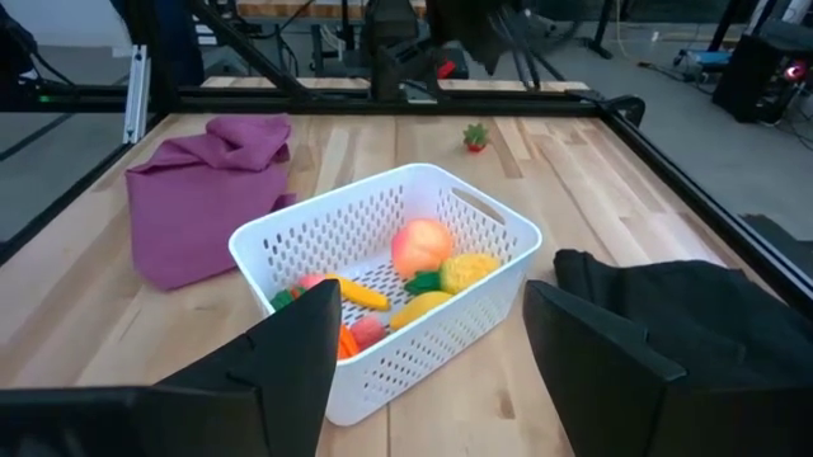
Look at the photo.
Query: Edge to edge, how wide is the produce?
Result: 0.056 m
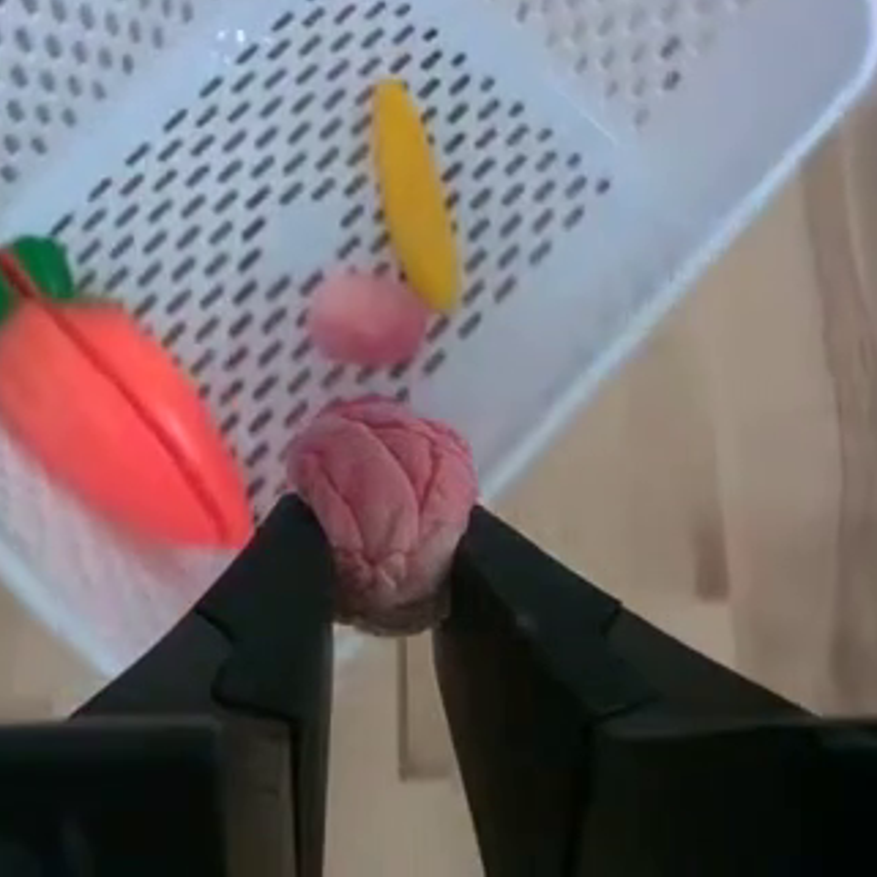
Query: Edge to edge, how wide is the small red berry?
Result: 0.029 m
